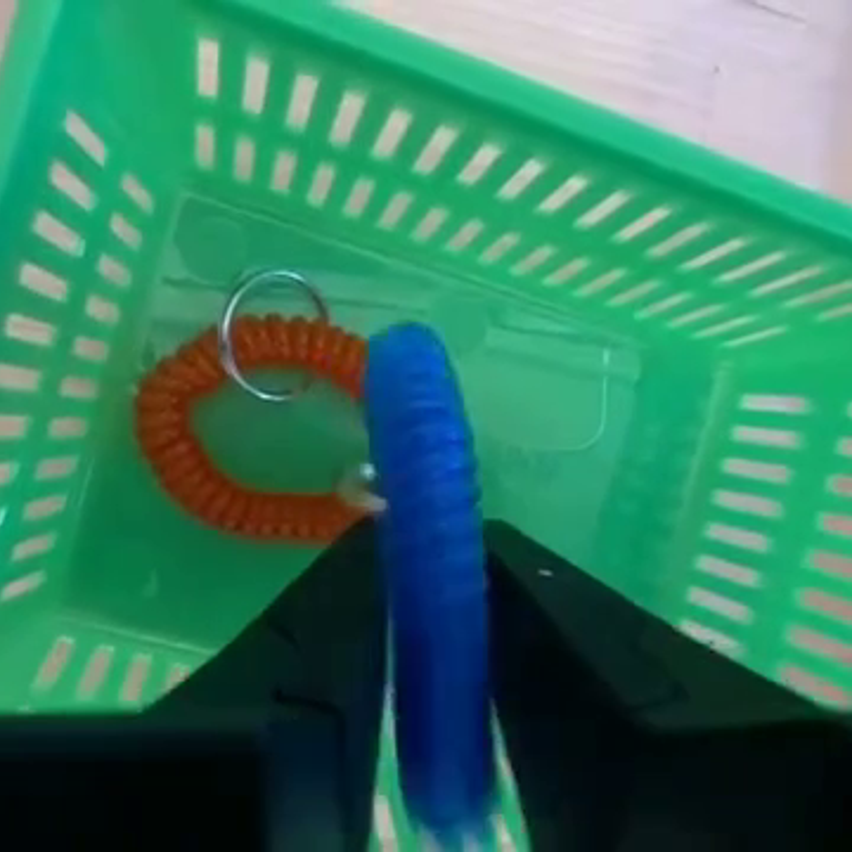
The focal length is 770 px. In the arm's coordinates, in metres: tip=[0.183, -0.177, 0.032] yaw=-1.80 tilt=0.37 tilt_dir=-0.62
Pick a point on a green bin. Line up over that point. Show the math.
Green bin: at (796, 512)
Spot straight below the gripper: (440, 553)
Error right in the image ~ 0.076 m
Error up in the image ~ 0.001 m
Image right, in the arm's axes = (cos(yaw), sin(yaw)) = (cos(-1.80), sin(-1.80)) = (-0.227, -0.974)
Image up, in the arm's axes = (-sin(yaw), cos(yaw)) = (0.974, -0.227)
Move = error right * image right + error up * image up = 0.076 * (-0.227, -0.974) + 0.001 * (0.974, -0.227) = (-0.016, -0.074) m
New position = tip + move = (0.183, -0.177) + (-0.016, -0.074) = (0.167, -0.251) m
Distance to move = sqrt((-0.016)**2 + (-0.074)**2) = 0.076 m
Already lined up (within 0.02 m)? 0.076 >= 0.02, so no
